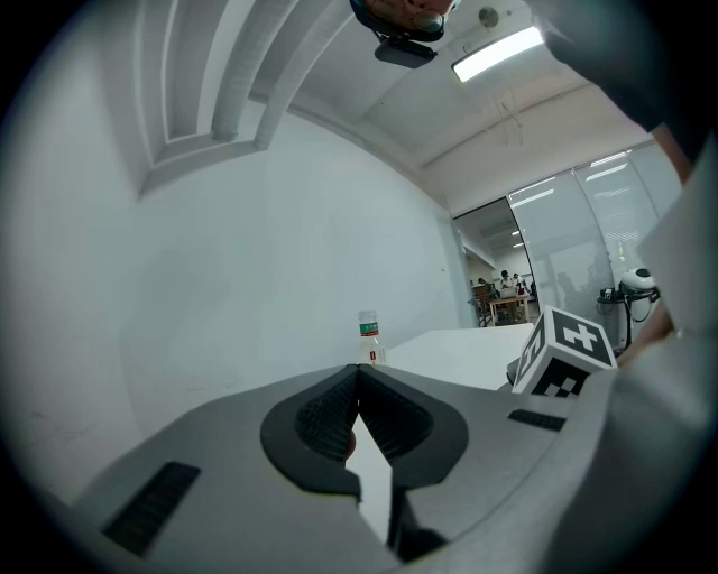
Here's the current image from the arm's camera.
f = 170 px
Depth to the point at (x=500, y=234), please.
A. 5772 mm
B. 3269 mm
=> B.
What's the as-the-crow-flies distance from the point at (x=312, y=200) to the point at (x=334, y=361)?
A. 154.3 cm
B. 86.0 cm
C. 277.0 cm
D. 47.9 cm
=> B.
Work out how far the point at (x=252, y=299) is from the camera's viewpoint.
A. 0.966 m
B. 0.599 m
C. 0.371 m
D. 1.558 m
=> B.
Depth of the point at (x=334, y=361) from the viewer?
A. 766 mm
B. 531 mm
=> A.
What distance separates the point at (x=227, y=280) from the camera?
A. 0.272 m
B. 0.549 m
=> B.
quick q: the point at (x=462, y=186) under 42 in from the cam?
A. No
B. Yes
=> A.
